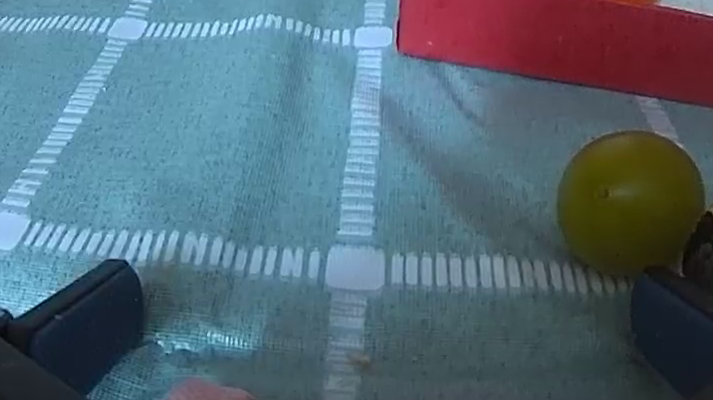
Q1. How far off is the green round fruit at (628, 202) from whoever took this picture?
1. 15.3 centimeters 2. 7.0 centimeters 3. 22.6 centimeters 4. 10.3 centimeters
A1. 1

